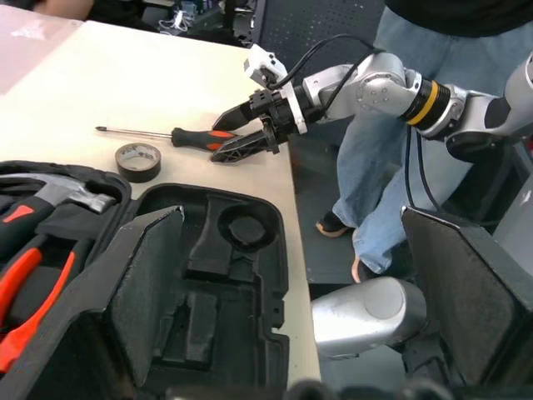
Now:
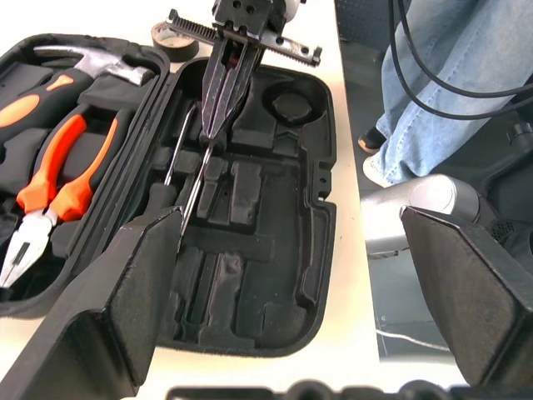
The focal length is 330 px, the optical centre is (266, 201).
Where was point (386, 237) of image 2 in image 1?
[346, 338]
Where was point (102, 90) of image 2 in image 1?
[61, 219]
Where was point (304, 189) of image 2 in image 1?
[259, 318]
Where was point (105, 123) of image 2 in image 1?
[62, 255]
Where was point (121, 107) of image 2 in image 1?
[80, 238]
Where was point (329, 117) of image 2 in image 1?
[281, 243]
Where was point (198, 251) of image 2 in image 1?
[151, 396]
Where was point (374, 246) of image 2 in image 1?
[333, 348]
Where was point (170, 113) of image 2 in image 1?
hidden
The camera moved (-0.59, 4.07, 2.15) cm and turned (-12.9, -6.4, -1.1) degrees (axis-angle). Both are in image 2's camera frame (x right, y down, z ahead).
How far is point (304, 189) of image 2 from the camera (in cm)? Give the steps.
Match in image 1: (259, 318)
Lens distortion: small
Without the rotation = (259, 318) rotated by (12.9, 6.4, 1.1) degrees = (294, 240)
Disparity in y = 240 - 189 = 51 px
Pixels from centre = 240 - 201 = 39 px
Depth = (focal length * move down - pixels from centre * move ahead) / disparity = (330 * 4.07 - 39 * 2.15) / 51 = (1343.1 - 83.85) / 51 = 1259.25 / 51 = 24.7 cm
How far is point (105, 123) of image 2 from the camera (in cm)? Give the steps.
Match in image 1: (62, 255)
Lens distortion: small
Without the rotation = (62, 255) rotated by (12.9, 6.4, 1.1) degrees = (111, 176)
Disparity in y = 176 - 123 = 53 px
Pixels from centre = 176 - 201 = -25 px
Depth = (focal length * move down - pixels from centre * move ahead) / disparity = (330 * 4.07 - (-25) * 2.15) / 53 = (1343.1 - (-53.75)) / 53 = 1396.85 / 53 = 26.4 cm
